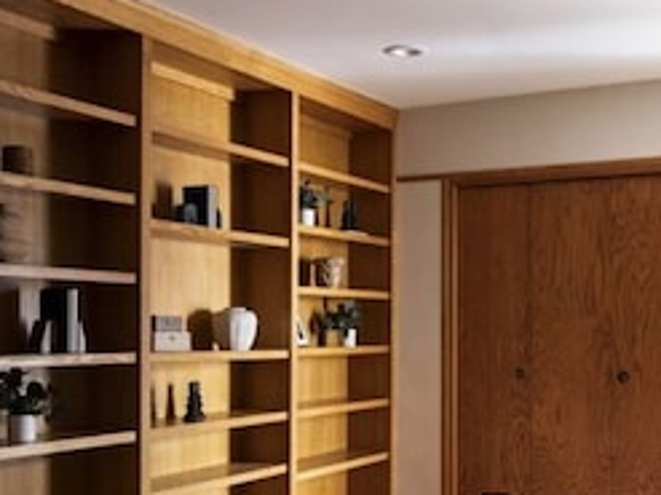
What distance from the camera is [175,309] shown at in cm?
441

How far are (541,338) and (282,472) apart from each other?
1555mm

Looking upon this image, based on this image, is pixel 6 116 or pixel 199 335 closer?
pixel 6 116

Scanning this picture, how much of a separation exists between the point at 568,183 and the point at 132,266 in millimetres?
2384

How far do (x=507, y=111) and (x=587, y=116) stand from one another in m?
0.46

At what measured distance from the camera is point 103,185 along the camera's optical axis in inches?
157

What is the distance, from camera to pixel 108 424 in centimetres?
386

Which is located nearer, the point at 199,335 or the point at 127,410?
the point at 127,410

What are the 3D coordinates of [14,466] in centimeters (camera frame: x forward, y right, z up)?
(370, -119, -84)

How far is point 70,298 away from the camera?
3634mm

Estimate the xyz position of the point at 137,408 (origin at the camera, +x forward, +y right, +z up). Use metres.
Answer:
(3.76, -0.74, -0.63)

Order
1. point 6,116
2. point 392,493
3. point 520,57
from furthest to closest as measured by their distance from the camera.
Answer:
point 392,493 > point 520,57 > point 6,116

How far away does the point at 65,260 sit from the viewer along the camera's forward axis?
390 cm

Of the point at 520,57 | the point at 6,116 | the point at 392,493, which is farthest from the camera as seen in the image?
the point at 392,493

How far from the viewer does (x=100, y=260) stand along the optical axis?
13.0 feet

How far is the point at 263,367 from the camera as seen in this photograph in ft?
15.6

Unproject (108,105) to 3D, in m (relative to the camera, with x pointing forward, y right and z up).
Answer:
(3.96, -0.87, 0.55)

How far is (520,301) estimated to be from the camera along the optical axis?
5114 mm

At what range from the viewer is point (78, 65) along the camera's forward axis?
4019 millimetres

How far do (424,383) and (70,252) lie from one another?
2244 mm

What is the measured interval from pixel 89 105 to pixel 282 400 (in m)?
1.73

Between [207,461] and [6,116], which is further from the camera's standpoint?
[207,461]

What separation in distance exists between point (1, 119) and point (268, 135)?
4.71 feet
